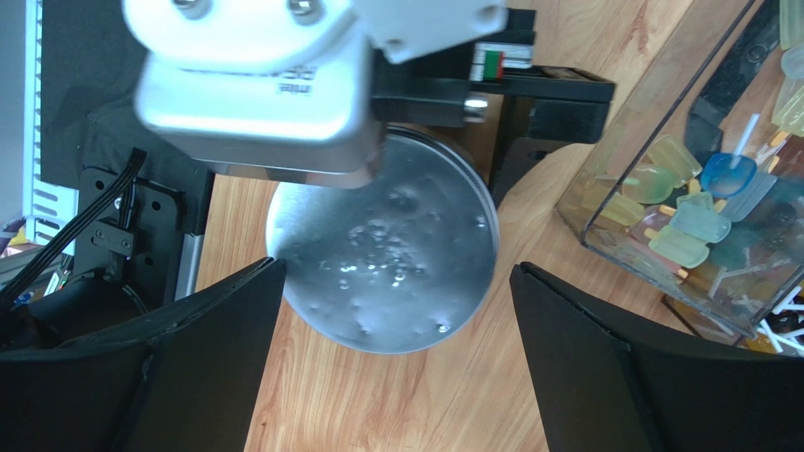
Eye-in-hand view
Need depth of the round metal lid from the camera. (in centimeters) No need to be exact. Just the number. 14
